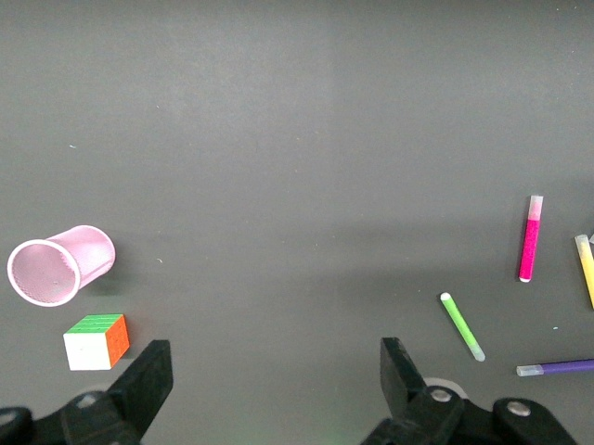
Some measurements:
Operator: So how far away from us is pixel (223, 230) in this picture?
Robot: Roughly 0.537 m
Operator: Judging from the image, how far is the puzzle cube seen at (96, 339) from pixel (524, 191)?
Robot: Roughly 0.659 m
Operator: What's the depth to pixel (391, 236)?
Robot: Roughly 0.536 m
